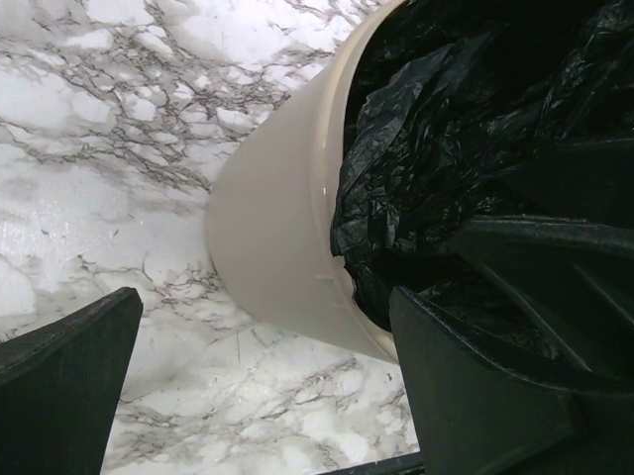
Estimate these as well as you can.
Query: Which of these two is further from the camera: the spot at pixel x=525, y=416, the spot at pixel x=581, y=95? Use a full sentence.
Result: Seen from the camera, of the spot at pixel x=525, y=416 and the spot at pixel x=581, y=95 the further one is the spot at pixel x=581, y=95.
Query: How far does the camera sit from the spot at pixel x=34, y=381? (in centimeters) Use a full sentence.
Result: The spot at pixel x=34, y=381 lies at roughly 8 cm from the camera.
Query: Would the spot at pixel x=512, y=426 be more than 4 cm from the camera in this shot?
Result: Yep
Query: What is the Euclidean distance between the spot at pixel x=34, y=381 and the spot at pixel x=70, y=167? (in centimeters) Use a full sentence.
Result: From the spot at pixel x=34, y=381 to the spot at pixel x=70, y=167 it is 32 cm.
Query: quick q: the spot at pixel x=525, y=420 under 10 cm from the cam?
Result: Yep
